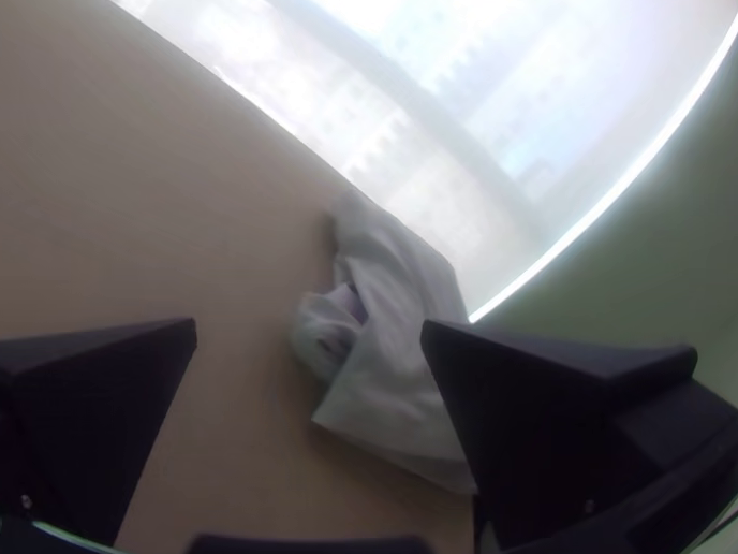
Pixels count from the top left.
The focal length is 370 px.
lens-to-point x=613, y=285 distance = 69 centimeters
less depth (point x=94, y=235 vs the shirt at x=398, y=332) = point x=94, y=235
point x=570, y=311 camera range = 76 centimeters
